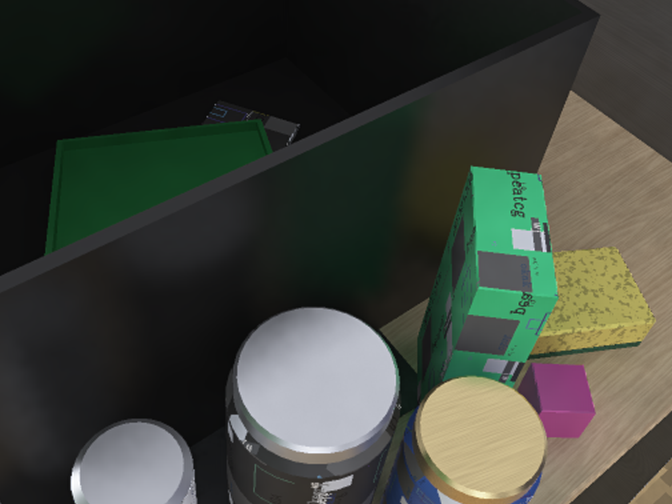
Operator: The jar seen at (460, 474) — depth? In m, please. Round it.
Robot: 0.37
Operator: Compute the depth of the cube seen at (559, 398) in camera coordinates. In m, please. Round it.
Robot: 0.51
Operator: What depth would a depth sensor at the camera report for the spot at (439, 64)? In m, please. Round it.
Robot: 0.59
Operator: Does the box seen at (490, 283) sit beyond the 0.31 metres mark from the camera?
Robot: Yes.
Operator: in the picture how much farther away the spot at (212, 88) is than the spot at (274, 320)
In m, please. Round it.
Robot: 0.32
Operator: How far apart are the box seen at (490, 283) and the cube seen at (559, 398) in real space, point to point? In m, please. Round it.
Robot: 0.16
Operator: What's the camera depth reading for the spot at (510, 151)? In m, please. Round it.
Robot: 0.52
